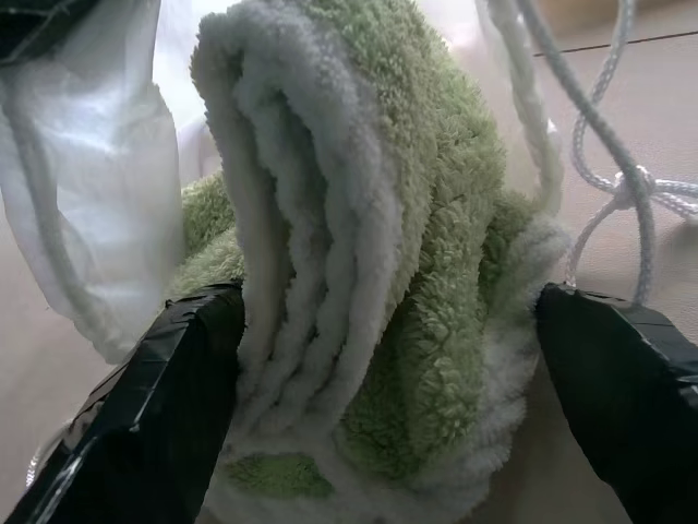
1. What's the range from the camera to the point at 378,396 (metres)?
0.076 m, roughly.
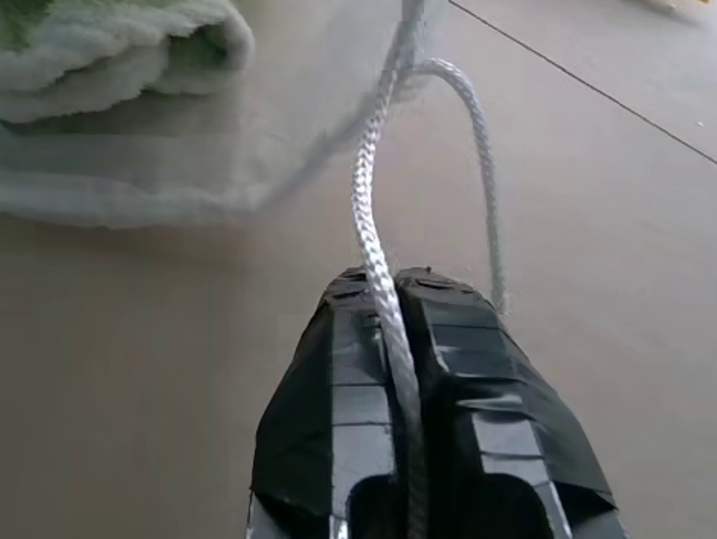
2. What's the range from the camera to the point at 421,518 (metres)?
0.066 m, roughly.
